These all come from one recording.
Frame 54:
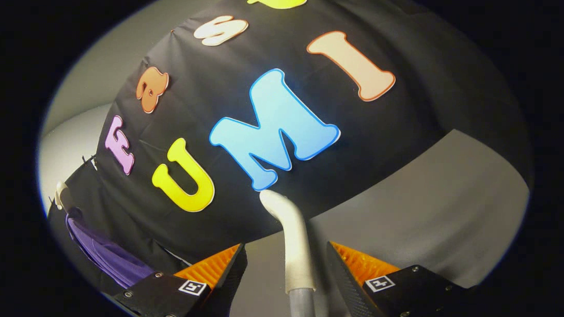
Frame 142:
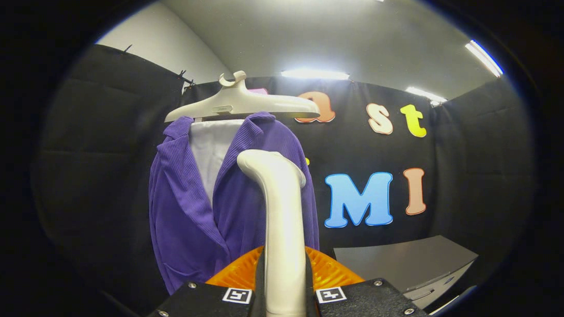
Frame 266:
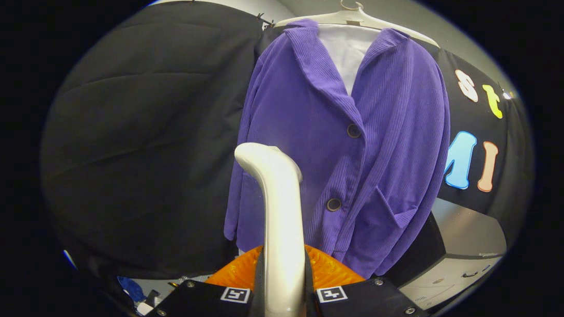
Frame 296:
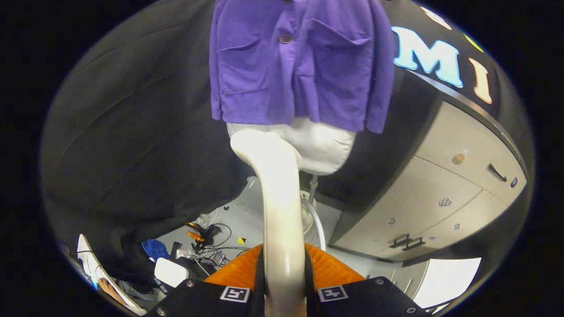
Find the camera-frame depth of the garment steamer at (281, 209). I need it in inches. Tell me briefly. The depth is 4.8 inches.
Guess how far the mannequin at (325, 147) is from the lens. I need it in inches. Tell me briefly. Its depth is about 12.2 inches.
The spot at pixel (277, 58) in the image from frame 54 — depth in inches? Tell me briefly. Somewhere near 17.5 inches.
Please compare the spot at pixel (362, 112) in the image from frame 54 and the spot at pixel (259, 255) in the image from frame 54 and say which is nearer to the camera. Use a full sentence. The spot at pixel (259, 255) in the image from frame 54 is the nearer one.
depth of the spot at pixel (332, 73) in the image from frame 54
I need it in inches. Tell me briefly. 17.1 inches or so.
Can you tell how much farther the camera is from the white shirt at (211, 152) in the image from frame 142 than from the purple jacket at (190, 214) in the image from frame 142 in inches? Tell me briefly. 2.9 inches.
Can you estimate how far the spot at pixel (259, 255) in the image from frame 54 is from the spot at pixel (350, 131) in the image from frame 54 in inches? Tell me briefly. That's roughly 17.5 inches.
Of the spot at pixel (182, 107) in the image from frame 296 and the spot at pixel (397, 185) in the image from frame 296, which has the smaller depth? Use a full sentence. I'd say the spot at pixel (397, 185) in the image from frame 296.
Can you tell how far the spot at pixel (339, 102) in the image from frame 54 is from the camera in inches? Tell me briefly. I'd say 18.0 inches.
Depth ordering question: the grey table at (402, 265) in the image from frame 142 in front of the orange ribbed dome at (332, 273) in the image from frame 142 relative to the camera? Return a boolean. False
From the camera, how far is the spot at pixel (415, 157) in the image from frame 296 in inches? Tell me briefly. That's 9.9 inches.
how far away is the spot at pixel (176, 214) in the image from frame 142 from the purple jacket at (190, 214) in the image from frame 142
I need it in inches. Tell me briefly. About 2.4 inches apart.
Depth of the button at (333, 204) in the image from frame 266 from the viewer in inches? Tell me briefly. About 9.0 inches.
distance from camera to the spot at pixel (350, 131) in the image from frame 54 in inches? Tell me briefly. About 18.8 inches from the camera.
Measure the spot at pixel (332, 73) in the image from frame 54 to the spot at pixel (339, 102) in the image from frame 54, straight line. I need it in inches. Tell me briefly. 4.3 inches or so.
